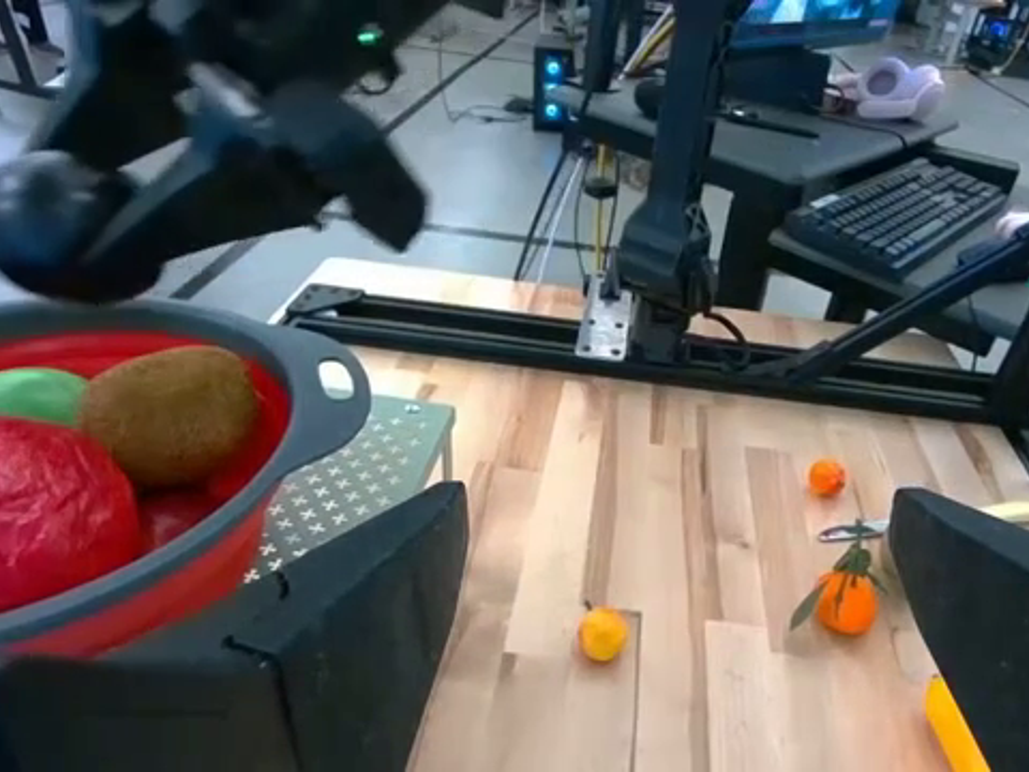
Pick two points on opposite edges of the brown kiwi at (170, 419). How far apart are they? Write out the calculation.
Actual span ≈ 5.3 cm
Edges: (154, 355), (186, 482)
Apparent span = √((186 − 154)² + (482 − 355)²) = 131 px
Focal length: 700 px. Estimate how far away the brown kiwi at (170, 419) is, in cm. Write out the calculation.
Depth = focal length × actual span / apparent span = 700 × 5.3 / 131 = 28.3 cm
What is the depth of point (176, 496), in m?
0.280
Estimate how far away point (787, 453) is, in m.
0.639
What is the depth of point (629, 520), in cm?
54.8
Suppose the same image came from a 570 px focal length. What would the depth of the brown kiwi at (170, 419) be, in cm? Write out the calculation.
Depth = focal length × actual span / apparent span = 570 × 5.3 / 131 = 23.1 cm
